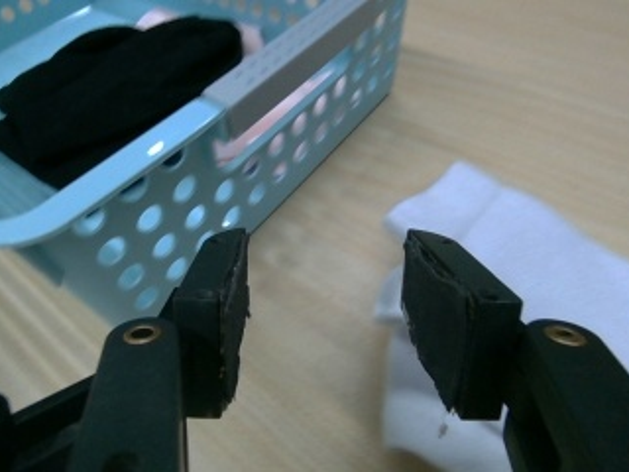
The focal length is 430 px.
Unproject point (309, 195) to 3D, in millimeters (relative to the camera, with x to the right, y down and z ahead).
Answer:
(-3, -19, 205)

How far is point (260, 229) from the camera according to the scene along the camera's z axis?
0.20 metres

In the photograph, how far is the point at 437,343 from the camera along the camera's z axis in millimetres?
85

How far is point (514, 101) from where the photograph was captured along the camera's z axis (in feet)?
0.78

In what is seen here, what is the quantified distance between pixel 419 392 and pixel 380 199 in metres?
0.09

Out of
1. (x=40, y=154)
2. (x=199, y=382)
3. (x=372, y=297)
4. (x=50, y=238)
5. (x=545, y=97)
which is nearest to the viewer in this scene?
(x=199, y=382)

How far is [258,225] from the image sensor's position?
0.20m

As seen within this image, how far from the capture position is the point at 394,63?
230 mm

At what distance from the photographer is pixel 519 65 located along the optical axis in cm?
25.7

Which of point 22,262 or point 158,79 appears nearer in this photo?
point 22,262

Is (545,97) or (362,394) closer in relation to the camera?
(362,394)

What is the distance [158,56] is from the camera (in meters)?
0.24

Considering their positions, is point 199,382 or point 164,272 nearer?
point 199,382

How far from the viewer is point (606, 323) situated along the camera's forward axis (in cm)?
16.2

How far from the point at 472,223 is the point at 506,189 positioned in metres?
0.02

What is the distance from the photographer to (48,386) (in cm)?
15.6

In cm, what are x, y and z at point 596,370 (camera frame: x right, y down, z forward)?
(3.9, 1.9, 6.1)

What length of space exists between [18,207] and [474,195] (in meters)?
0.22

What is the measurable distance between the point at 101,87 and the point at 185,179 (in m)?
0.13

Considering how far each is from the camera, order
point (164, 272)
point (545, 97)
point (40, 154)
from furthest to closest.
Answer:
point (545, 97), point (40, 154), point (164, 272)

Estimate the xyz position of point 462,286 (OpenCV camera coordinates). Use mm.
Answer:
(26, 9, 77)

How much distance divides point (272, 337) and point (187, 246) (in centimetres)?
4.7

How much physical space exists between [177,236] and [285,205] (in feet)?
0.22
